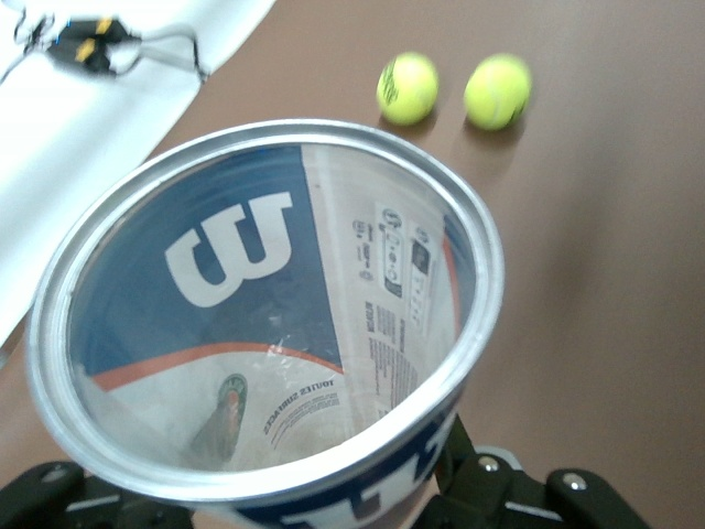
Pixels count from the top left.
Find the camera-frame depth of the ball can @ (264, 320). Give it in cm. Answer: 15.7 centimetres
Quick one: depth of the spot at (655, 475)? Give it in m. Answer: 0.312 metres
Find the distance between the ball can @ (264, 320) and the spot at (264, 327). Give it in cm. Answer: 0.4 centimetres
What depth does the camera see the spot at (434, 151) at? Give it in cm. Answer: 48.8 centimetres
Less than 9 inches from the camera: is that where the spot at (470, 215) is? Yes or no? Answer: yes
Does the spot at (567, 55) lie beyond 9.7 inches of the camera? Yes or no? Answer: yes
